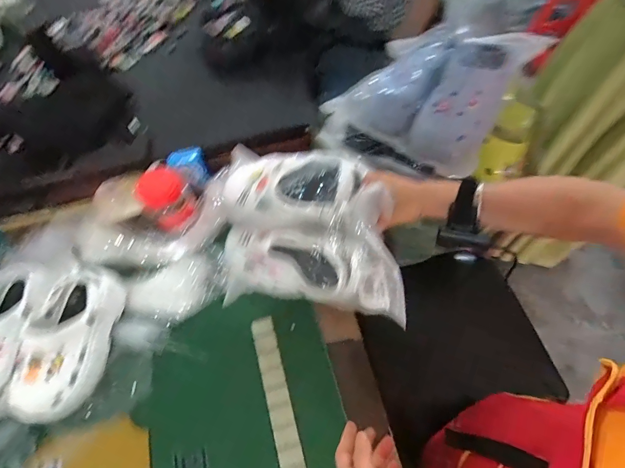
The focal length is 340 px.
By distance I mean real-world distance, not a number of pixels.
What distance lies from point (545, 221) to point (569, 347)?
1.284 metres

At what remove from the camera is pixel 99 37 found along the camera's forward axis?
3.207ft

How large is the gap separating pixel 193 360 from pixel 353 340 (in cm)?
30.5

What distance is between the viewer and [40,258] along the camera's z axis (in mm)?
743

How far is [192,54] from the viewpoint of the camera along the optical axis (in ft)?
3.031

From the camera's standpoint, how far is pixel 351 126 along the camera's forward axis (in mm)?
699

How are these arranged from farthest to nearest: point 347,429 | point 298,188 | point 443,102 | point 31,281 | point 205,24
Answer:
point 205,24
point 31,281
point 443,102
point 298,188
point 347,429

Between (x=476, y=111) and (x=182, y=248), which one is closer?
(x=476, y=111)

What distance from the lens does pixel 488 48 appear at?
2.071 feet

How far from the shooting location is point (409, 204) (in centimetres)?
50.3

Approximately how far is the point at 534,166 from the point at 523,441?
35.81 inches

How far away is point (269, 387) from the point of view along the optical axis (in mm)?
604

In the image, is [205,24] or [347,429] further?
[205,24]

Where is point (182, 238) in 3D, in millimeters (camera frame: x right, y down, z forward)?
(-288, 9, 759)

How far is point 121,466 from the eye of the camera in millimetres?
628

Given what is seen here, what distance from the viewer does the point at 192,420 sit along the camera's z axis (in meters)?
0.617

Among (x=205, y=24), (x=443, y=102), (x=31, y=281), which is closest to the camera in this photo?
(x=443, y=102)

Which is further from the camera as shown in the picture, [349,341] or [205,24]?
[205,24]

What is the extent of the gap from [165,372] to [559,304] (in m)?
1.438

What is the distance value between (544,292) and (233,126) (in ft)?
4.370

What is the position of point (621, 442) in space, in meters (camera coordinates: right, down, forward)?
(0.170, 0.115, 0.189)

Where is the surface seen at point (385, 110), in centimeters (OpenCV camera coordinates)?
(13.5, -23.0, 63.6)

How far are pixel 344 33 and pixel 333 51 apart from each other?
0.357 feet
